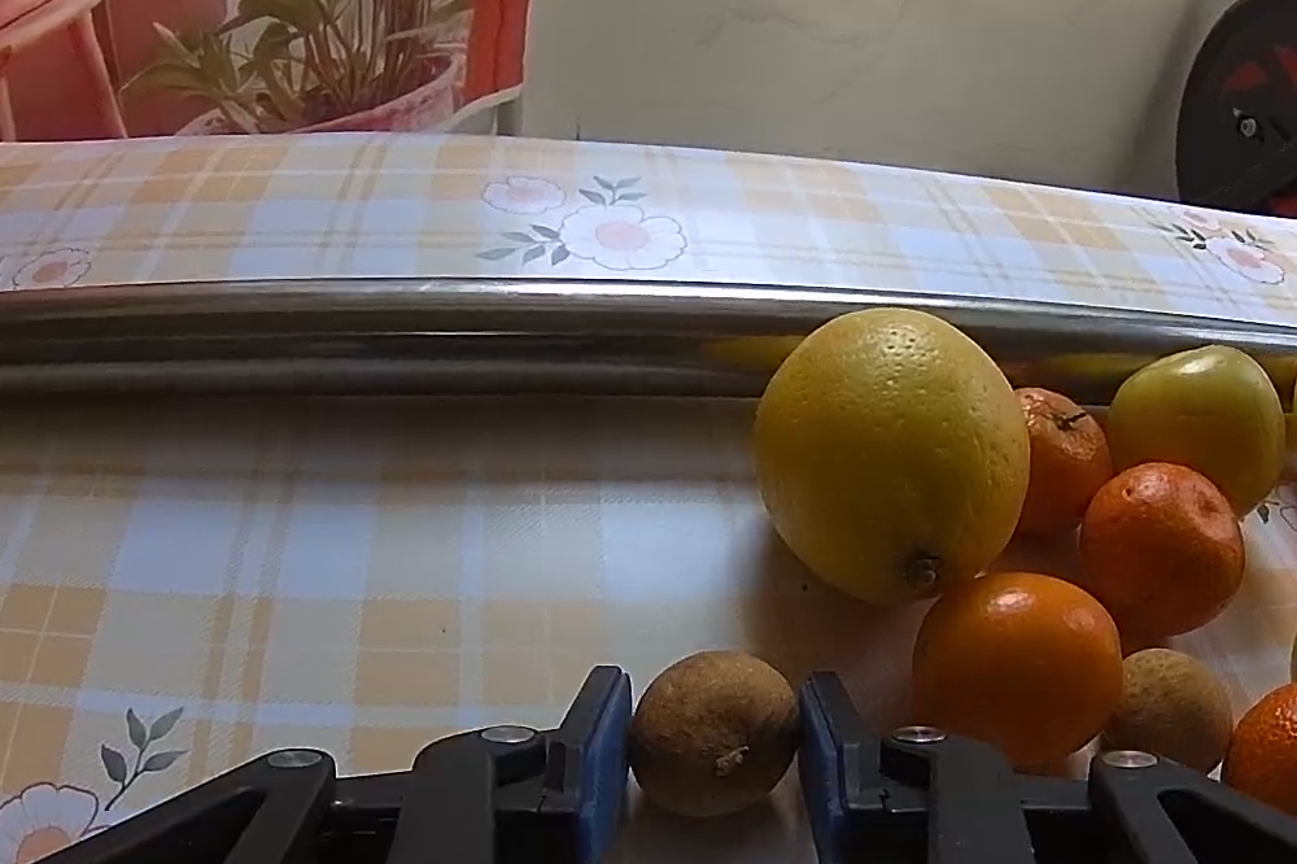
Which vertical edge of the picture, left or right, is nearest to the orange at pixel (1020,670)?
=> right
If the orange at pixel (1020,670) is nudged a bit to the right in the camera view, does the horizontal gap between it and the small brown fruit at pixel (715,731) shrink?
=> no
